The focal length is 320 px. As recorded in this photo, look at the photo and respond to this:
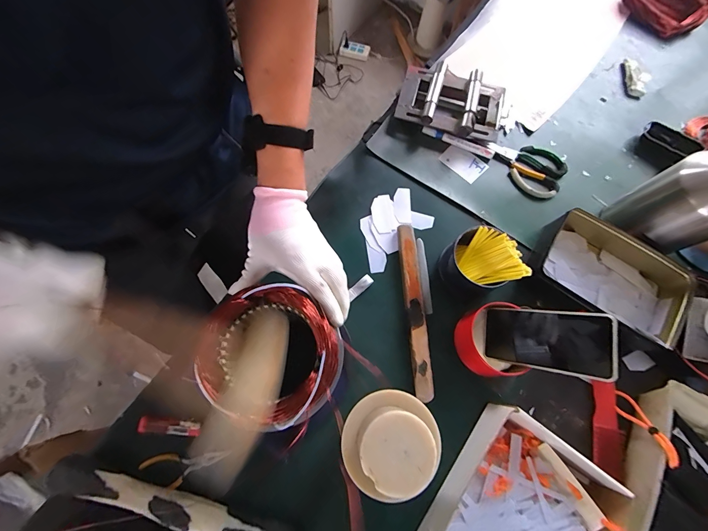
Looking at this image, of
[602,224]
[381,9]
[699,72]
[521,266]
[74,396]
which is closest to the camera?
[521,266]

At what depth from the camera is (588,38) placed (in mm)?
844

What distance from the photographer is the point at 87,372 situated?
1184mm

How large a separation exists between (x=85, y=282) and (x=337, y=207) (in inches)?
15.49

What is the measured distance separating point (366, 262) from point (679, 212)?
1.537ft

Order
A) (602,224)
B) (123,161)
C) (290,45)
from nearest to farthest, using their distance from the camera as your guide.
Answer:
1. (123,161)
2. (290,45)
3. (602,224)

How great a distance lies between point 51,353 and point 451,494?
146.3 cm

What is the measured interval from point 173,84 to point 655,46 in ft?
3.49

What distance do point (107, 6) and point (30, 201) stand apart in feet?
0.49

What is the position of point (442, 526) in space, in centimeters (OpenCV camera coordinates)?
(10.7, 31.6, 39.1)

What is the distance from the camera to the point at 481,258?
50.7 centimetres

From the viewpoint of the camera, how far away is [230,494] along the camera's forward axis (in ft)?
1.40

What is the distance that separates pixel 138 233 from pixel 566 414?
66.3cm

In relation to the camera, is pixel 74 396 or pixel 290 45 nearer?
pixel 290 45

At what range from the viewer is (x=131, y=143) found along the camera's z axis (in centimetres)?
27.1

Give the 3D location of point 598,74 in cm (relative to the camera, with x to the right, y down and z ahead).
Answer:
(55.5, -43.2, 73.2)

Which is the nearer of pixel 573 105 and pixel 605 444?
pixel 605 444

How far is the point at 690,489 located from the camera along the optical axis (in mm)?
460

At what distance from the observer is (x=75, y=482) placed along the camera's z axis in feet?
1.32

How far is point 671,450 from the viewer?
0.43 meters

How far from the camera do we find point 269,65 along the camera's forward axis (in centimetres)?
33.5

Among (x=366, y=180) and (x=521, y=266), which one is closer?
(x=521, y=266)

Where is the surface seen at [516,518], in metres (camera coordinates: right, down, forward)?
(0.208, 0.322, 0.412)
